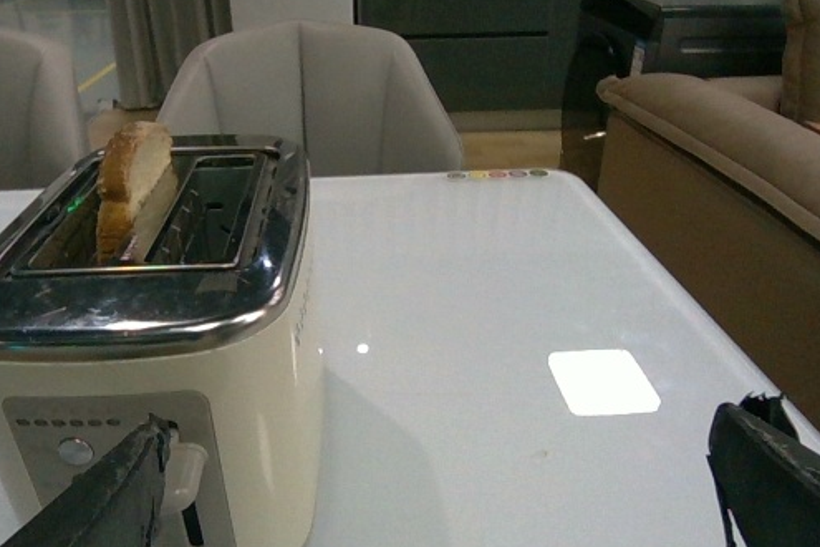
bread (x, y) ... column 136, row 189
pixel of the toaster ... column 143, row 372
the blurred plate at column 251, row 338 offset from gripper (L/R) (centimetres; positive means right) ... Blurred plate not visible
